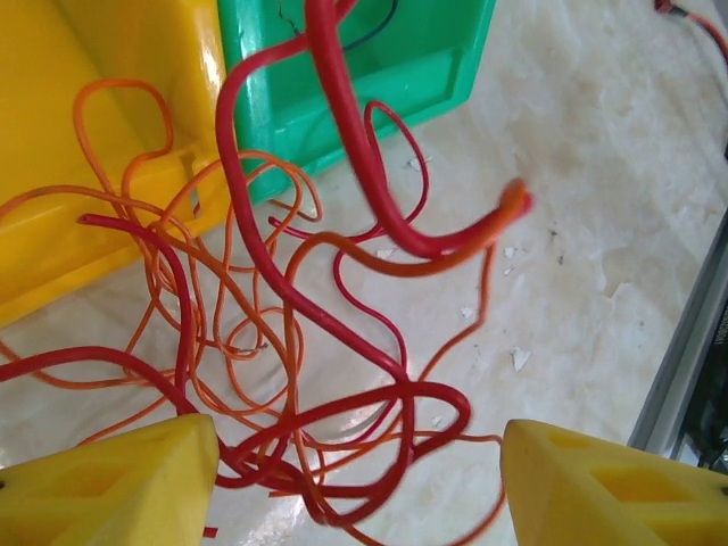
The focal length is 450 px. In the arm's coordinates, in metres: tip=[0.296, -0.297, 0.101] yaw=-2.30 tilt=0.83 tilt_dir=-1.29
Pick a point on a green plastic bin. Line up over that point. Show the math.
Green plastic bin: at (418, 65)
Going straight down, the gripper lands at: (245, 412)
Gap right in the image ≈ 0.045 m
Gap up in the image ≈ 0.130 m
Image right, in the arm's axes = (cos(yaw), sin(yaw)) = (cos(-2.30), sin(-2.30)) = (-0.666, -0.746)
Image up, in the arm's axes = (-sin(yaw), cos(yaw)) = (0.746, -0.666)
Move = gap right × image right + gap up × image up = 0.045 × (-0.666, -0.746) + 0.130 × (0.746, -0.666) = (0.067, -0.120) m
New position = tip + move = (0.296, -0.297) + (0.067, -0.120) = (0.363, -0.417) m
Length of the move = √(0.067² + (-0.120)²) = 0.137 m
Already lined up (within 0.02 m)? 0.137 ≥ 0.02, so no
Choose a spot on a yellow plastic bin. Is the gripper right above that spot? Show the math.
Yellow plastic bin: at (59, 44)
Going straight down, the gripper lands at: (245, 412)
Gap right in the image ≈ -0.073 m
Gap up in the image ≈ 0.121 m
Image right, in the arm's axes = (cos(yaw), sin(yaw)) = (cos(-2.30), sin(-2.30)) = (-0.666, -0.746)
Image up, in the arm's axes = (-sin(yaw), cos(yaw)) = (0.746, -0.666)
Move = gap right × image right + gap up × image up = -0.073 × (-0.666, -0.746) + 0.121 × (0.746, -0.666) = (0.139, -0.026) m
New position = tip + move = (0.296, -0.297) + (0.139, -0.026) = (0.435, -0.323) m
Length of the move = √(0.139² + (-0.026)²) = 0.141 m
Lined up (within 0.02 m)? 0.141 ≥ 0.02, so no
